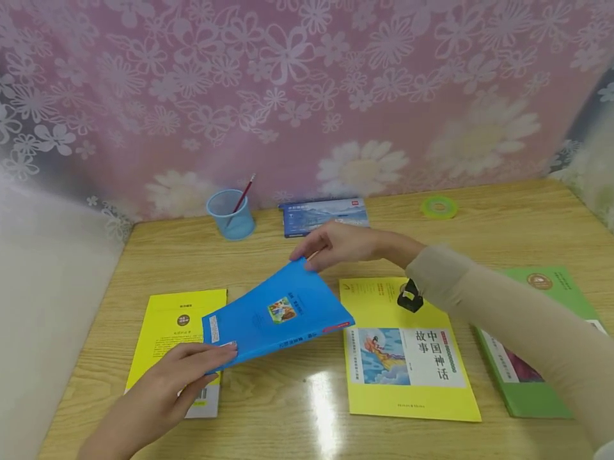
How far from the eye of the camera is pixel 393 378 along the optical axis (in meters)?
0.476

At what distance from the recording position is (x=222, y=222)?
26.54 inches

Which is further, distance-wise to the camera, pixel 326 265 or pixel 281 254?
pixel 281 254

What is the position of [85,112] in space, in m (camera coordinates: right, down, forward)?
(-0.383, -0.227, 0.488)

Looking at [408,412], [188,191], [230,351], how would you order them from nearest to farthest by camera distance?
[230,351] → [408,412] → [188,191]

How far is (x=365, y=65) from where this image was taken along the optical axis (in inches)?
18.55

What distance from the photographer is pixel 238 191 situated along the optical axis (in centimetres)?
68.9

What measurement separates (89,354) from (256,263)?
0.371 meters

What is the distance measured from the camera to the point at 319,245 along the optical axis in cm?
50.2

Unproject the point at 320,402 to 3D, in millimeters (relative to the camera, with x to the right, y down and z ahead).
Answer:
(19, 286, 464)

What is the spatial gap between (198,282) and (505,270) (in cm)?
57.7

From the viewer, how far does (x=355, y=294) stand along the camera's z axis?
568 mm

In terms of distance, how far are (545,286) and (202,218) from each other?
2.272ft

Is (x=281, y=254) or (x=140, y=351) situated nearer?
(x=140, y=351)

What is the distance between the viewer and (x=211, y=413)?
461mm

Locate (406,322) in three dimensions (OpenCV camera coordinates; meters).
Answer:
(0.160, 0.166, 0.524)

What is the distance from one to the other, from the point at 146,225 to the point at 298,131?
497mm

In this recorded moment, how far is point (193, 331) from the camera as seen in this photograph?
546 millimetres

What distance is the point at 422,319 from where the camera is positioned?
52.1 centimetres

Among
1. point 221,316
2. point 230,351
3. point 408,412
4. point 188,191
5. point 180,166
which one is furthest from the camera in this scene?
point 188,191

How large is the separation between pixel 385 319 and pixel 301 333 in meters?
0.169

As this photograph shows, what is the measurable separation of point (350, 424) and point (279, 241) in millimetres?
384

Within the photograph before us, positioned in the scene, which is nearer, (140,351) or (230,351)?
(230,351)
